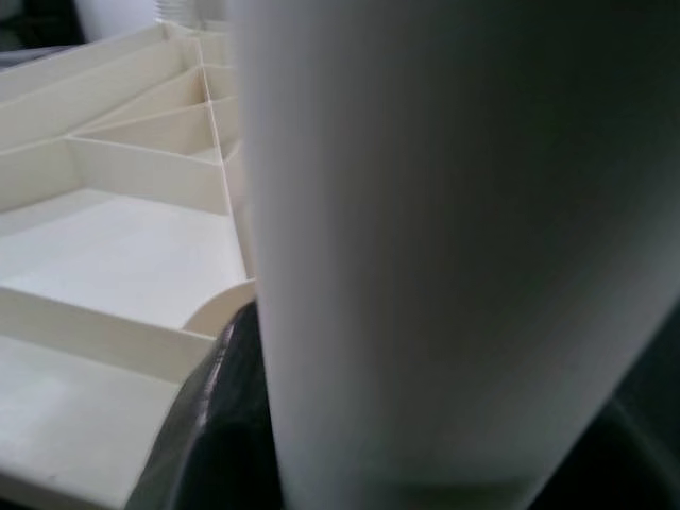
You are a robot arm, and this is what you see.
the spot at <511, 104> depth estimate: 3.8 cm.
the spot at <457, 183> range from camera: 4.2 cm.
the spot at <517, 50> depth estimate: 3.7 cm.
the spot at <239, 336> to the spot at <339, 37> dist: 4.4 cm.
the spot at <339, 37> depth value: 3.7 cm.
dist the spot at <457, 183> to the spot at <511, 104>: 0.8 cm.
